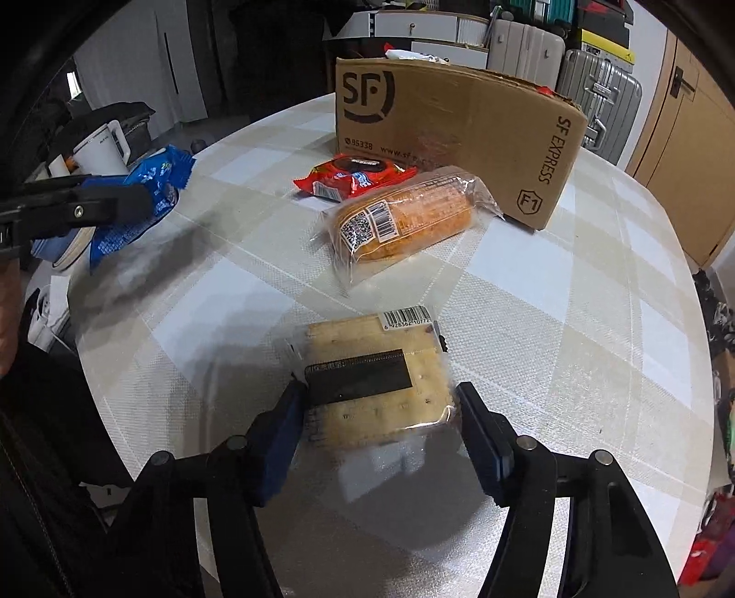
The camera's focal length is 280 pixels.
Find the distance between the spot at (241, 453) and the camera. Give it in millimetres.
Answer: 69
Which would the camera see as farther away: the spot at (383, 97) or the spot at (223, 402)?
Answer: spot at (383, 97)
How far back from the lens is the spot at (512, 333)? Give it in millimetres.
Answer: 161
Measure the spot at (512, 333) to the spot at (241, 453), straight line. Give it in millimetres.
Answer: 157
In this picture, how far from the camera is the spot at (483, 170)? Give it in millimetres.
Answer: 197
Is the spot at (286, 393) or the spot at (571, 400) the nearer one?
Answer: spot at (286, 393)
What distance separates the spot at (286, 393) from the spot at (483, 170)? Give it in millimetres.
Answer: 215
